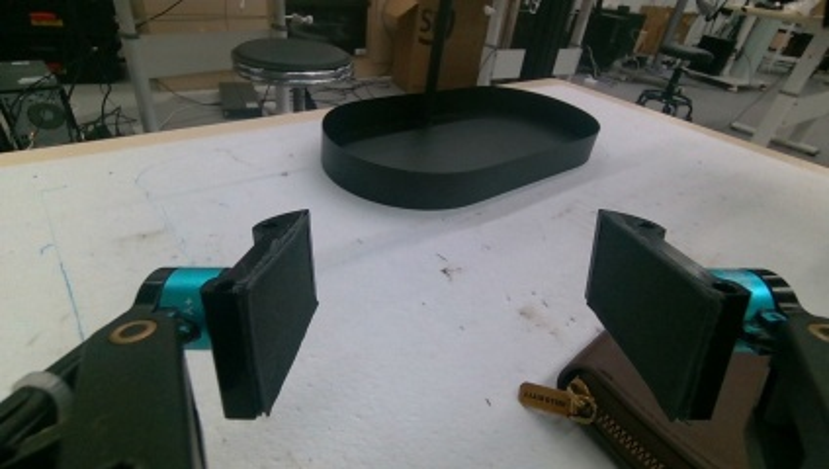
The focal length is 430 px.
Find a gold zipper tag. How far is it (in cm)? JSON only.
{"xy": [571, 403], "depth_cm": 16.0}
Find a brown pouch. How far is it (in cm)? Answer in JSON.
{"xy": [648, 442], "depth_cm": 14.4}
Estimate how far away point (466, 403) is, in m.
0.175
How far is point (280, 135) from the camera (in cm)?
38.4
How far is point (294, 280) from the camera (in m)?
0.093
